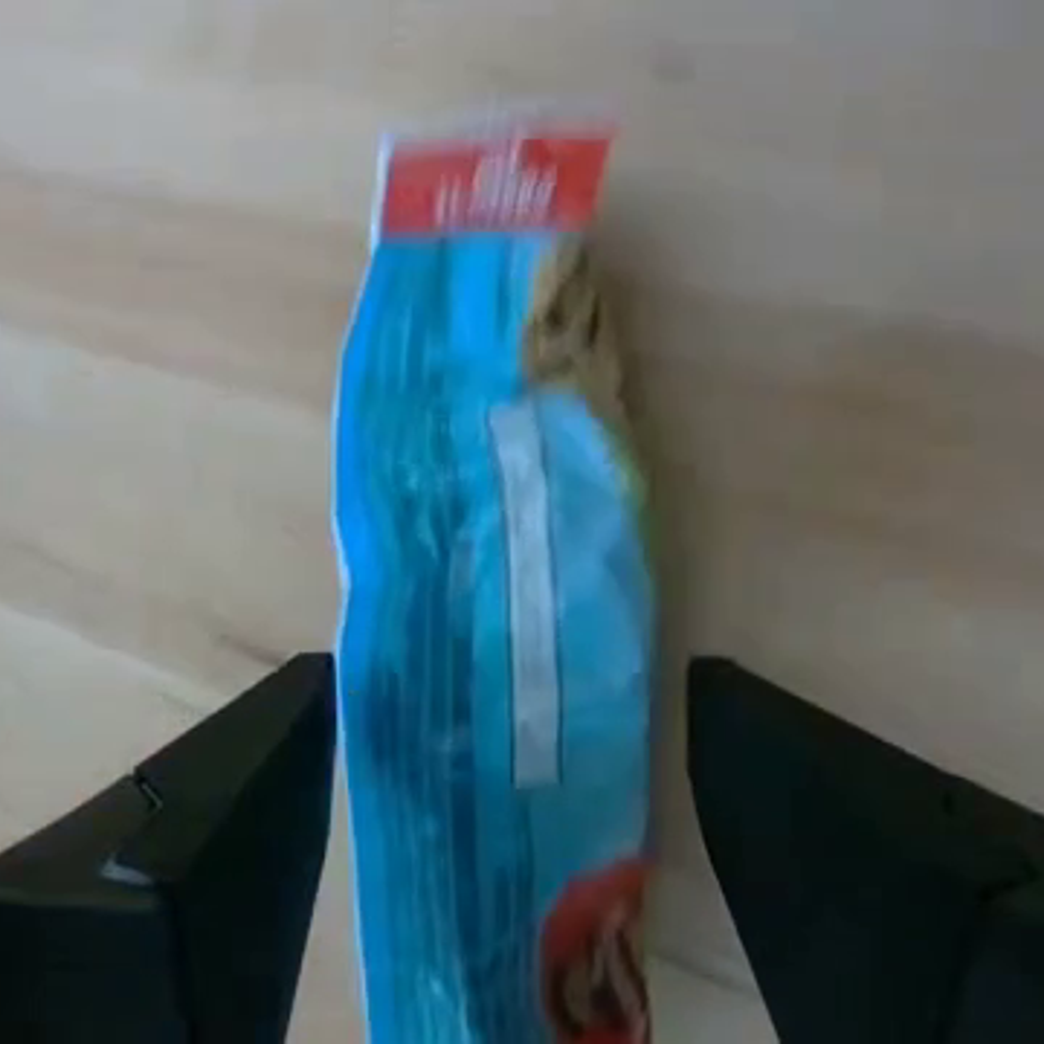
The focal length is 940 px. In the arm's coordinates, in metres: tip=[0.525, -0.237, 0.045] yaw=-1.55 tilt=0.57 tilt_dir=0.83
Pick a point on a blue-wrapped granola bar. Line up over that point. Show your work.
Blue-wrapped granola bar: at (488, 497)
Going straight down, the gripper lands at: (512, 694)
Gap right in the image ≈ 0.001 m
Gap up in the image ≈ 0.023 m
Image right, in the arm's axes = (cos(yaw), sin(yaw)) = (cos(-1.55), sin(-1.55)) = (0.021, -1.000)
Image up, in the arm's axes = (-sin(yaw), cos(yaw)) = (1.000, 0.021)
Move = gap right × image right + gap up × image up = 0.001 × (0.021, -1.000) + 0.023 × (1.000, 0.021) = (0.023, -0.001) m
Target = tip + move = (0.525, -0.237) + (0.023, -0.001) = (0.548, -0.238) m
Distance to move = √(0.023² + (-0.001)²) = 0.023 m
Lined up before moving (within 0.02 m)? 0.023 ≥ 0.02, so no
